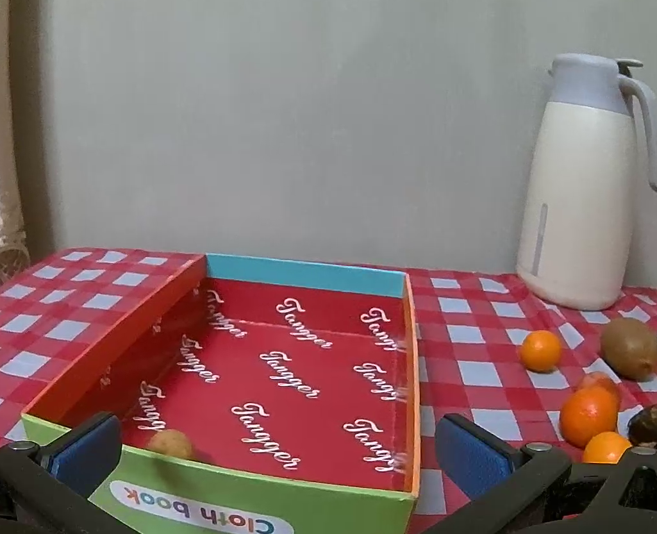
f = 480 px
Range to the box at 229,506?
15.6cm.
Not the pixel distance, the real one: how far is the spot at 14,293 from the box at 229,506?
39.3cm.
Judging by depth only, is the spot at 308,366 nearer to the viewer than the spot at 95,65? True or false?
True.
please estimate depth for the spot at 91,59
53.8cm.
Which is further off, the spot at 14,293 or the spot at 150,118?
The spot at 150,118.
